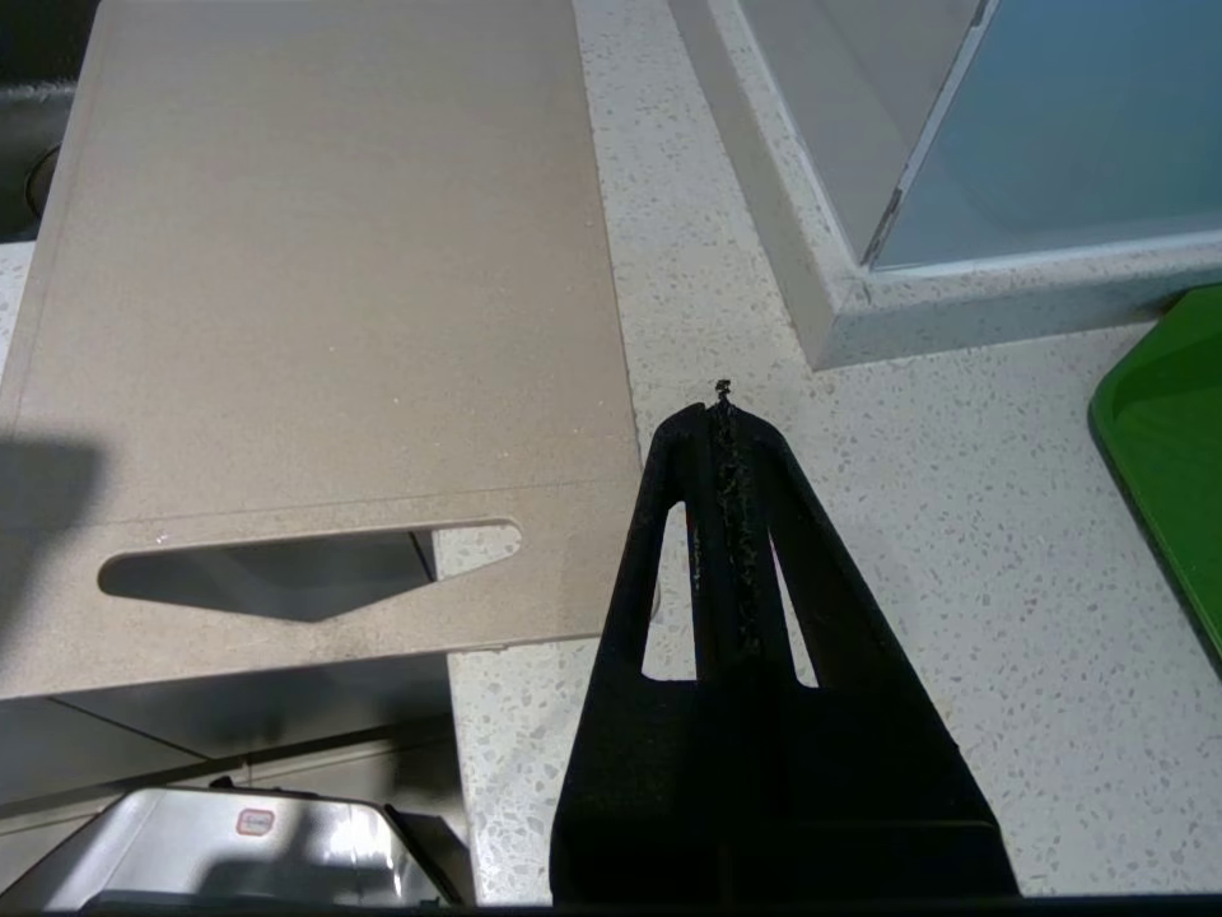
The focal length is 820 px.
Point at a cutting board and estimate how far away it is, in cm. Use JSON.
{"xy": [315, 358], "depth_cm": 33.8}
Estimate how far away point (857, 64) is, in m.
0.300
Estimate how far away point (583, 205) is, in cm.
38.6
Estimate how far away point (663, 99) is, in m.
0.429
